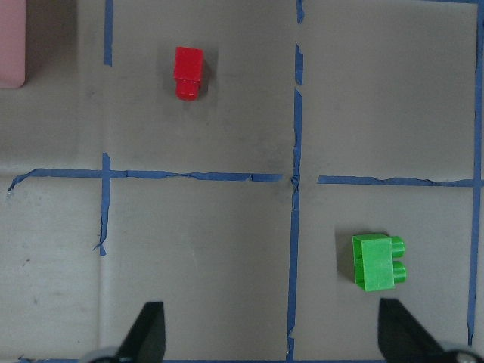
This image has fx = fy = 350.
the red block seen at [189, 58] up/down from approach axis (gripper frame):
Up: 171 mm.
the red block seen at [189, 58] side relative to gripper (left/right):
Left.
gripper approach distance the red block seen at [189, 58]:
267 mm.
